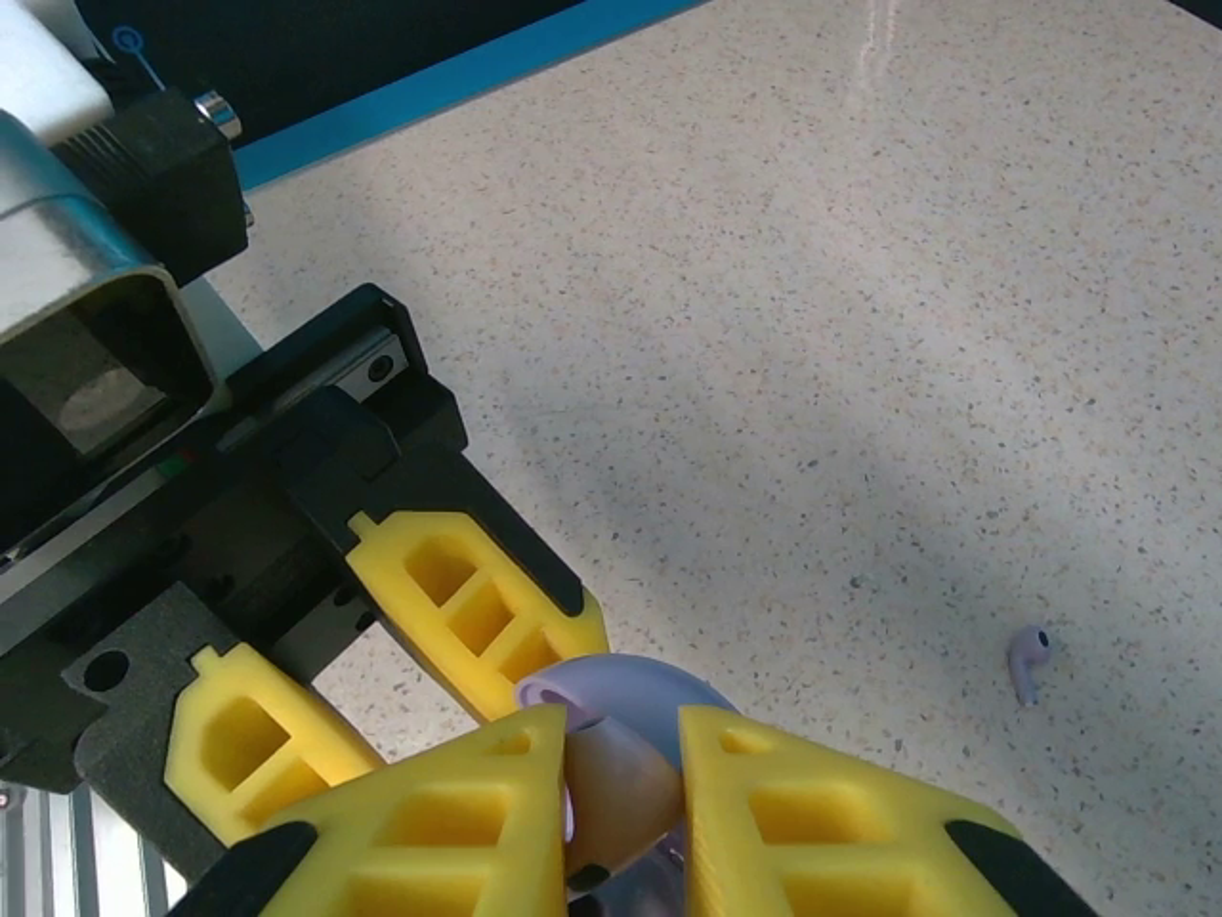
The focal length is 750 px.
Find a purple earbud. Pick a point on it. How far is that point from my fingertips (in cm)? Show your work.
Where the fingertips would meet: at (624, 744), depth ≈ 9.3 cm
Purple earbud: at (1028, 648), depth ≈ 30.9 cm
Forward = object depth - fingertip depth = 30.9 - 9.3 = 21.6 cm
Right of the fingertips ≈ 17.1 cm
Down from the fingertips ≈ 4.1 cm
Straight-line distance = √(forward² + right² + down²) = √(21.6² + 17.1² + 4.1²) = 27.9 cm
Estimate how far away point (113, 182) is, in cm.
7.6
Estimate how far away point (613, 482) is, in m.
0.39
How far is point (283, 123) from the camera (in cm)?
60.1
